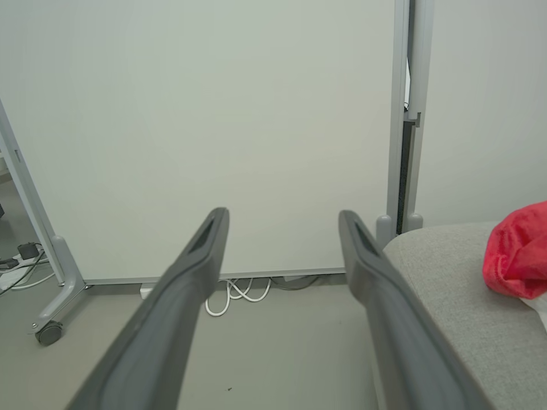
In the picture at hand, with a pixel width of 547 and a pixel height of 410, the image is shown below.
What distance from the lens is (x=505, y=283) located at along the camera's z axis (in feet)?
0.84

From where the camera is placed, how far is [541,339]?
23.1 cm

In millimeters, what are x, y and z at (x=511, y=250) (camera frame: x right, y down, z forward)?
(244, 47, 270)

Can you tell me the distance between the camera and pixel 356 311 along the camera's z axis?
2.492 ft

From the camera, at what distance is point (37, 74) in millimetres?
664

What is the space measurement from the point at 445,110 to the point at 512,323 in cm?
51.8

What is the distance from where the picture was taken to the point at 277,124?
0.67 m

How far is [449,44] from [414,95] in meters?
0.12

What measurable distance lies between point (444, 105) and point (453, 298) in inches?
19.21

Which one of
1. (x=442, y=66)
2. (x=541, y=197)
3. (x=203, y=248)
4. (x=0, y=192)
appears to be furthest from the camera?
(x=0, y=192)

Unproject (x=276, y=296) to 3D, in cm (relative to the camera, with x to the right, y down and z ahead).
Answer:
(0.7, 28.1, 85.7)

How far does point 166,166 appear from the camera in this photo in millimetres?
733

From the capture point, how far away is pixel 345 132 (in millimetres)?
659

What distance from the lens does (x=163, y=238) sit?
82.3 centimetres

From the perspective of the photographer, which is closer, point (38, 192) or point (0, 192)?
point (38, 192)

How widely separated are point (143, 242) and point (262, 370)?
1.613 ft

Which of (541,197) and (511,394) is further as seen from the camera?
(541,197)

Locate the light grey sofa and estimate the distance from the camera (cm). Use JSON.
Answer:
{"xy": [448, 295], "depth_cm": 31.4}
